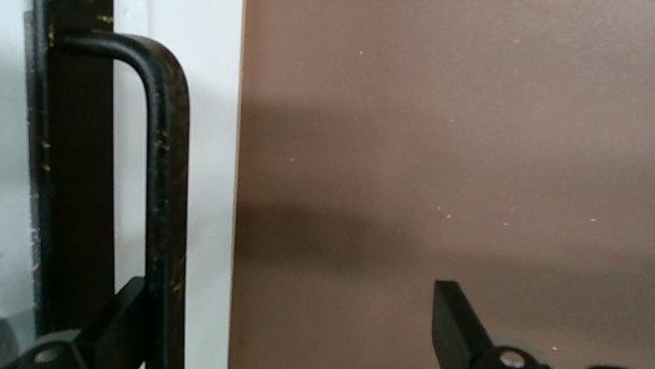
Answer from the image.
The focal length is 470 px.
how far left or right do the fingers have to go to be in line with the black U-shaped handle at pixel 166,221
Reply in plain English.
The left-right offset of the black U-shaped handle at pixel 166,221 with respect to the end effector is 1.3 in left.
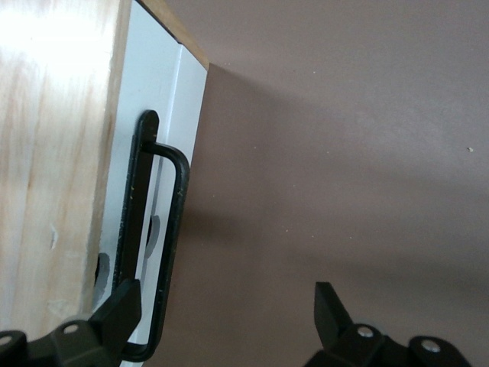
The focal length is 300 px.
how far left or right do the fingers have to go to be in line with the drawer at pixel 164,100
Reply in plain English.
The left-right offset of the drawer at pixel 164,100 with respect to the end effector is 2.0 in left.
